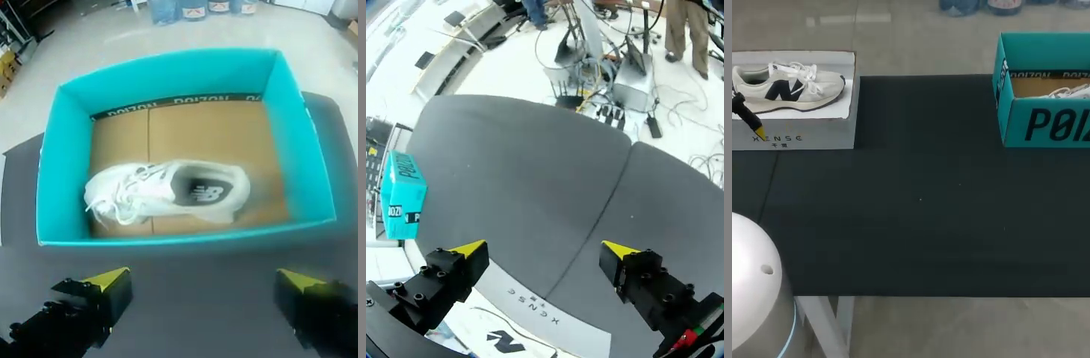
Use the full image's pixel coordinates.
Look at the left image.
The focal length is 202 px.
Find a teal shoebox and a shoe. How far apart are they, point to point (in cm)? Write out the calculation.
Teal shoebox: pixel (61, 172), depth ≈ 28.1 cm
Shoe: pixel (169, 196), depth ≈ 24.6 cm
Gap in the image plane ≈ 20.8 cm
Depth gap = 28.1 − 24.6 = 3.5 cm
Distance = √(gap in the image plane² + depth gap²) = √(20.8² + 3.5²) = 21.1 cm
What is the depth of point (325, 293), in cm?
6.8
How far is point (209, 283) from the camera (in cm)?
35.0
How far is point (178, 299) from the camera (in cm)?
34.6
